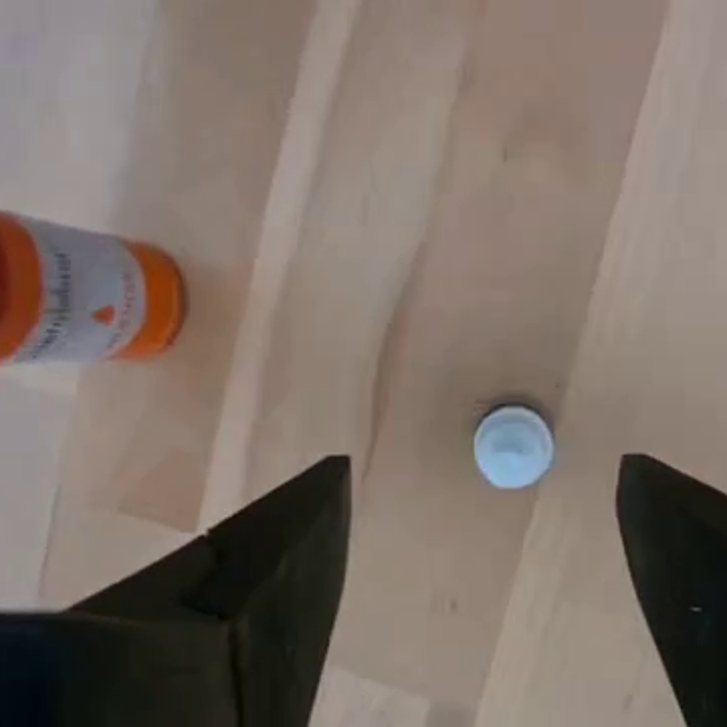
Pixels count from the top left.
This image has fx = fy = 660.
For the small bottle located at x=515, y=445, the width is 2.0 centimeters.
In the real scene, the orange bottle located at x=3, y=293 and the small bottle located at x=515, y=445 are separated by 11.6 centimeters, point to point.
The range from the camera to the small bottle located at x=515, y=445 is 15.6 centimeters.
